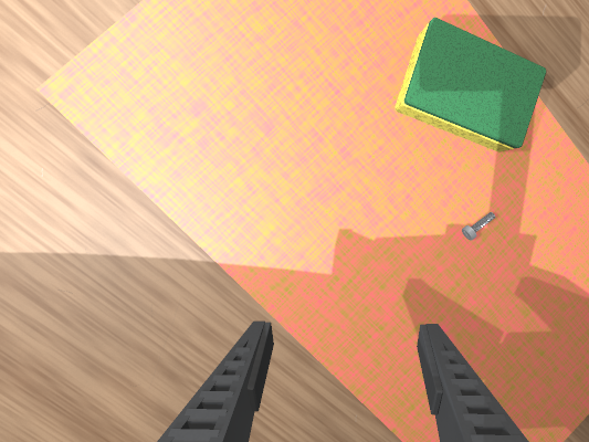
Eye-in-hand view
The distance between the lens and the spot at (287, 256) is 10.2 in.
As the crow flies, the bolt at (476, 227) to the sponge at (470, 87) is 4.0 in.
The sponge at (470, 87) has a depth from the camera of 9.1 in.
